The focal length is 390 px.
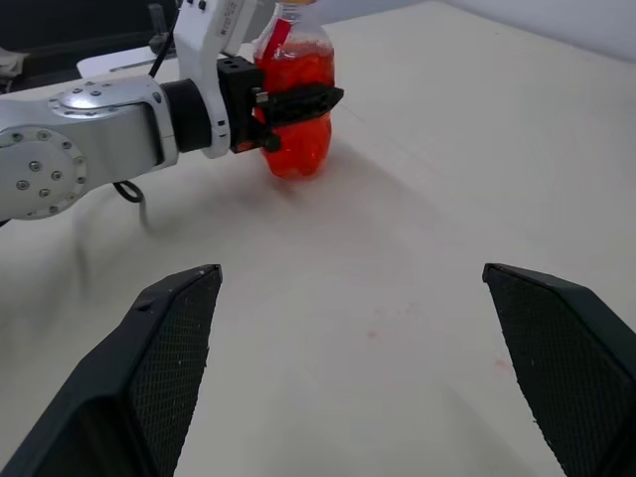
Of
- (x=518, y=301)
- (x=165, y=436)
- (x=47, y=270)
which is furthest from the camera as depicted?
(x=47, y=270)

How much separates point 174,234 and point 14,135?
122mm

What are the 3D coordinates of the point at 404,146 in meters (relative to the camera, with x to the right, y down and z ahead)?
(0.091, -0.090, 0.388)

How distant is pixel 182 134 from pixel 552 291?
0.810ft

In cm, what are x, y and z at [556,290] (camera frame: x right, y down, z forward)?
(4.8, 1.0, 7.7)

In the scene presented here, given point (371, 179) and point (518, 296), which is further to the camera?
point (371, 179)

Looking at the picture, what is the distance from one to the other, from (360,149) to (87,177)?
24.1cm

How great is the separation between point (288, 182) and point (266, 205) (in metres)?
0.036

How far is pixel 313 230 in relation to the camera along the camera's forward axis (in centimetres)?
30.6

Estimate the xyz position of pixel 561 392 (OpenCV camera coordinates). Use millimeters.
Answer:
(46, 29, 72)

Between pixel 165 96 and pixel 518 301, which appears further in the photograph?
pixel 165 96

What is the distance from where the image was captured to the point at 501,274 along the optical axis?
3.81 inches

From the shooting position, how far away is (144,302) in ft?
0.245

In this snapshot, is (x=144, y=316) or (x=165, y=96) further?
(x=165, y=96)

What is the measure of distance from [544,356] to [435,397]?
0.141 metres

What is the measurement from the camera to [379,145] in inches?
15.38

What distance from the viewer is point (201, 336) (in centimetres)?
8.8

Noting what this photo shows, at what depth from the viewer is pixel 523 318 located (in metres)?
0.087

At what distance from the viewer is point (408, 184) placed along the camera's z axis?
0.345 meters

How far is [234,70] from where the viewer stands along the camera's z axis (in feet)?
0.849

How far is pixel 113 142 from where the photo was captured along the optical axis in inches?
9.55

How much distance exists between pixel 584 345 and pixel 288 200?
27.8 centimetres

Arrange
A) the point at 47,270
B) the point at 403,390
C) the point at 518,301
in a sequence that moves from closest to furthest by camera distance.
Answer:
the point at 518,301
the point at 403,390
the point at 47,270
